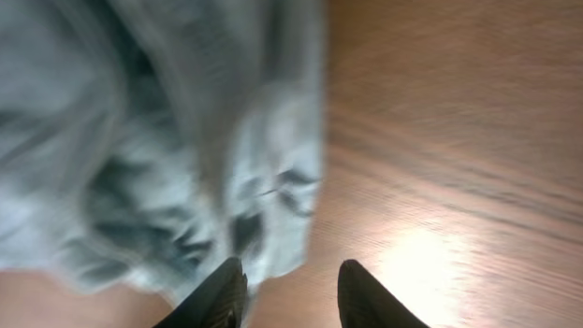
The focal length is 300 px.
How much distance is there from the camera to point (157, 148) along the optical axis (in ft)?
0.51

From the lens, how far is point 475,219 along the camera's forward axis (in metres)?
0.15

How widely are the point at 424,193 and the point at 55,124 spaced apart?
19.4 cm

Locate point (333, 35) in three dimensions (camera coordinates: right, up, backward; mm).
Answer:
(18, 54, -129)

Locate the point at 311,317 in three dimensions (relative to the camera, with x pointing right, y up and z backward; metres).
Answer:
(0.012, -0.096, -0.189)

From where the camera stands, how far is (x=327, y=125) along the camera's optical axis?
0.469ft

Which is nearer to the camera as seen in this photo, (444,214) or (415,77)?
(415,77)

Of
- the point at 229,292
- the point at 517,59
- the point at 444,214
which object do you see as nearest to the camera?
the point at 229,292

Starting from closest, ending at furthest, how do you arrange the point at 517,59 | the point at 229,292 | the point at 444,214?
the point at 229,292 → the point at 517,59 → the point at 444,214

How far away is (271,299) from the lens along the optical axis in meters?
0.19

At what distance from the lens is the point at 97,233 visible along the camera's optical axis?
0.591 feet

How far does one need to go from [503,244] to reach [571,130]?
60mm

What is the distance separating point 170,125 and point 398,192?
0.385 ft

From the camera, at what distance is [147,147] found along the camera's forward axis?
156 millimetres

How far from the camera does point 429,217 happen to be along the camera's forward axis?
0.15 metres

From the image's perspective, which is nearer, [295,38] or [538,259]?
[295,38]

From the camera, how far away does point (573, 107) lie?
123 millimetres

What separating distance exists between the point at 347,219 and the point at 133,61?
0.427ft

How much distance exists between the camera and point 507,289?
0.16 metres

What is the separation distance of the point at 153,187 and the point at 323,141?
3.76 inches

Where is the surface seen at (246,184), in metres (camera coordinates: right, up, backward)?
(-0.023, -0.010, -0.154)

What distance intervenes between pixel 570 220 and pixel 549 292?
1.68 inches
